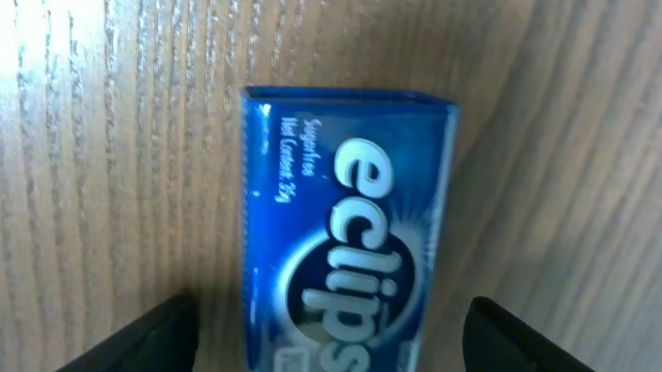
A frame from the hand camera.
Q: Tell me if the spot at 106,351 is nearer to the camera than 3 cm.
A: no
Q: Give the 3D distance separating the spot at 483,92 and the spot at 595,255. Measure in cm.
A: 7.4 cm
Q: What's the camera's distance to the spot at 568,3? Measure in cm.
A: 9.4 cm
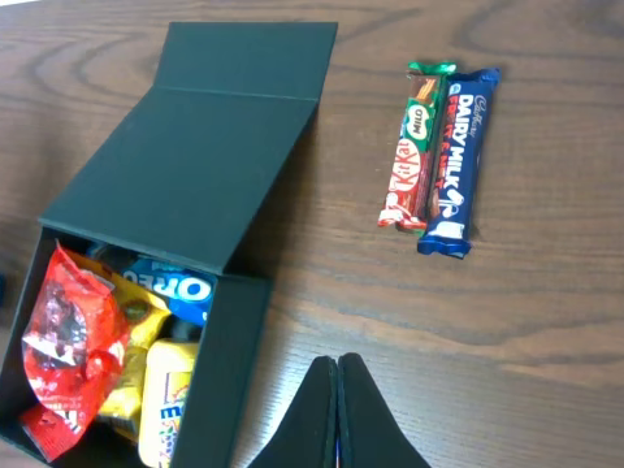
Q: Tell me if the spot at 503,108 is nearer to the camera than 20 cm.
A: no
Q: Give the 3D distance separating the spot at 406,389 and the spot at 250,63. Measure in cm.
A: 32.9 cm
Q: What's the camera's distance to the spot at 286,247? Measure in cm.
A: 37.2 cm
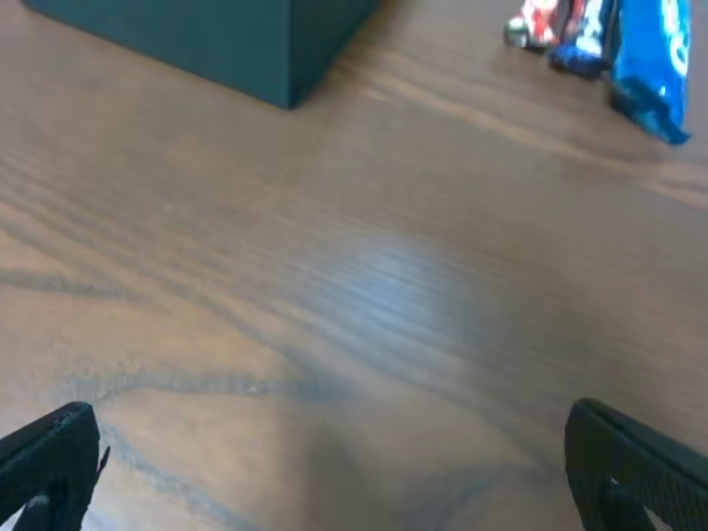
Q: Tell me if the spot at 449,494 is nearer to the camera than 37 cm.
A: yes
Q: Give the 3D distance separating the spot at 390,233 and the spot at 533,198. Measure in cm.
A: 8.7 cm
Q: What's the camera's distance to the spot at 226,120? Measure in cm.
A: 27.0 cm
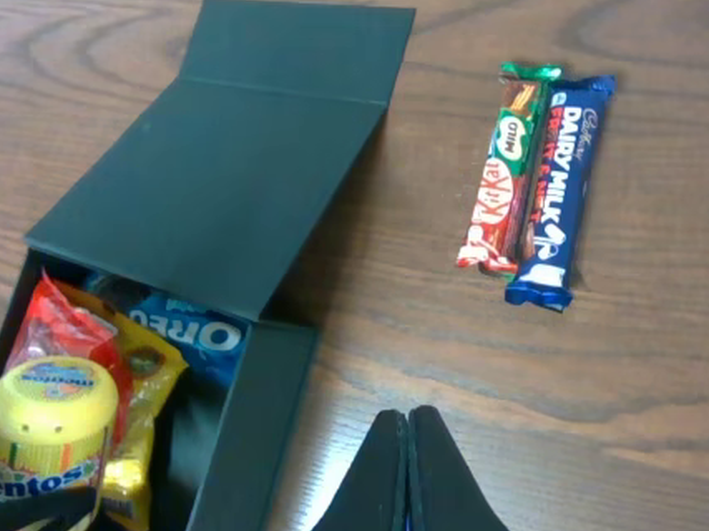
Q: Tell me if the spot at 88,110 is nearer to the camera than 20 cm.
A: no
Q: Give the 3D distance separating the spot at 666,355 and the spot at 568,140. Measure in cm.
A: 13.5 cm
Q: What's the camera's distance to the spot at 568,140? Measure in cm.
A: 30.7 cm
